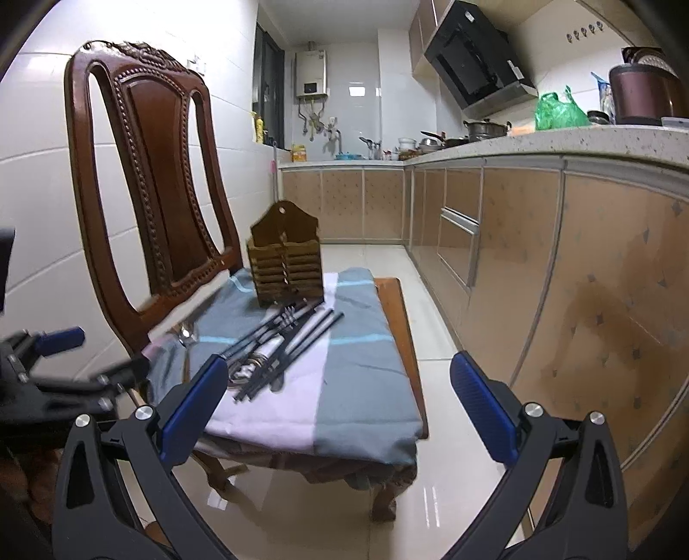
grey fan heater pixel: not in the image
the brown slatted utensil holder depth value: 20 inches
distance from camera to the cloth-covered chair seat @ column 366, row 387: 12 inches
the spot at column 447, row 182 z distance from camera: 43 inches
the spot at column 307, row 204 distance from viewpoint: 95 inches
metal spoon pixel: column 187, row 334
